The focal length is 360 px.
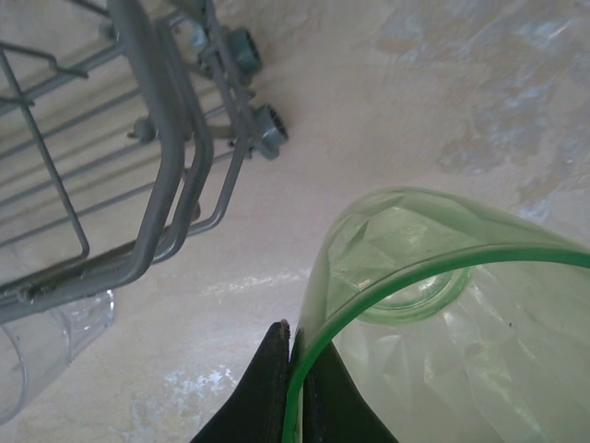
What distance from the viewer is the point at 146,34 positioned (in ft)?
0.298

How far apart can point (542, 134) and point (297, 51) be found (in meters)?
0.155

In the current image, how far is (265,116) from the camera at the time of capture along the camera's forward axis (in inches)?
8.31

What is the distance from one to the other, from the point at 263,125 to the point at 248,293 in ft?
0.396

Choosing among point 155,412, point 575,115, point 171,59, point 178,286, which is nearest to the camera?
point 171,59

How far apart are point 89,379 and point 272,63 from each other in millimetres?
295

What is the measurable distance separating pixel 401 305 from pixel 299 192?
4.31 inches

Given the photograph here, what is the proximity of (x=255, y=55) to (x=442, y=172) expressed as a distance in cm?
13.3

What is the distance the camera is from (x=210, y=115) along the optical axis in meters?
0.244

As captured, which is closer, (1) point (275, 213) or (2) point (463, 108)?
(2) point (463, 108)

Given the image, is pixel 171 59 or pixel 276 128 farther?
pixel 276 128

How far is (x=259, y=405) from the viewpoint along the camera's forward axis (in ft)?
0.191

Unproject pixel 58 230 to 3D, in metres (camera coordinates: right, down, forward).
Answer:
(-0.186, 0.009, 0.286)

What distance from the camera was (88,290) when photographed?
4.07 inches

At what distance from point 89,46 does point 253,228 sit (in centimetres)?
17.1

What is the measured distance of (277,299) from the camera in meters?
0.261

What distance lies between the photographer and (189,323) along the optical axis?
0.911 feet

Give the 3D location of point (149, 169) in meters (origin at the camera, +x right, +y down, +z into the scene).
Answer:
(-0.103, -0.036, 0.261)

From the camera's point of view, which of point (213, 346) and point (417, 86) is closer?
point (417, 86)

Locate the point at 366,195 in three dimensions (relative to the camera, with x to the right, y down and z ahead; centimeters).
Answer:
(4.8, -1.6, 23.5)

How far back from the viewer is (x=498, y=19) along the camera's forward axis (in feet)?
0.671

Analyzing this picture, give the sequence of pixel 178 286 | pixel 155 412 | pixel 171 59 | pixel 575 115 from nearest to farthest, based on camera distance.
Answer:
pixel 171 59 < pixel 575 115 < pixel 178 286 < pixel 155 412

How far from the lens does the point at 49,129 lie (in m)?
0.271
